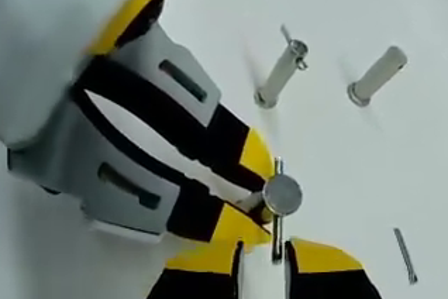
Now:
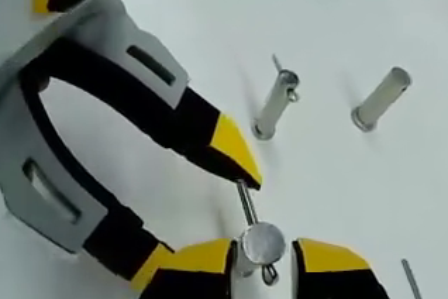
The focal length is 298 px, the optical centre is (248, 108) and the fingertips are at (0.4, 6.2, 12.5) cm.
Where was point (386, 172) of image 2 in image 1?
[379, 145]
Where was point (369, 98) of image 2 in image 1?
[366, 74]
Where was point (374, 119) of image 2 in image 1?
[369, 94]
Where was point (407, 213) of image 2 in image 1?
[398, 186]
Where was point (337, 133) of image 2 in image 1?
[335, 105]
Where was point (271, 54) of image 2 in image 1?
[279, 24]
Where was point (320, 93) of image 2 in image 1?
[321, 68]
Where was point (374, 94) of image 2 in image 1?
[371, 71]
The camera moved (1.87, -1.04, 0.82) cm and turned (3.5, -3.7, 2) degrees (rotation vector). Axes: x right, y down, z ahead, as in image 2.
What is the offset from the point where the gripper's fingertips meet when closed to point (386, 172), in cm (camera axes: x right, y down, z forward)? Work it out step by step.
Match in image 1: (379, 145)
Lens distortion: too large to triangulate
Depth by eye: about 23.4 cm
Right of the camera: about 11.9 cm
Down from the camera: about 5.5 cm
Offset = (right, down, depth) - fingertips = (11.9, 5.5, 23.4) - (0.4, 6.2, 12.5) = (11.5, -0.7, 10.9) cm
If I closed now, would that point be between the fingertips? no
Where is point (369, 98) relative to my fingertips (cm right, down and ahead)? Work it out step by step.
Match in image 1: (366, 74)
Lens distortion: small
Without the rotation = (366, 74) rotated by (-3.5, 3.7, -2) degrees = (387, 87)
Shift in x = 387 - 369 = 18 px
Pixels from centre = 387 - 248 = 139 px
Depth = (focal length * move right - pixels from centre * move ahead) / shift = (298 * 1.87 - 139 * 0.82) / 18 = (557.26 - 113.98) / 18 = 443.28 / 18 = 24.6 cm
Right of the camera: about 10.6 cm
Down from the camera: about -1.0 cm
Offset = (right, down, depth) - fingertips = (10.6, -1.0, 24.6) - (0.4, 6.2, 12.5) = (10.2, -7.2, 12.1) cm
If I closed now, would that point be between the fingertips? no
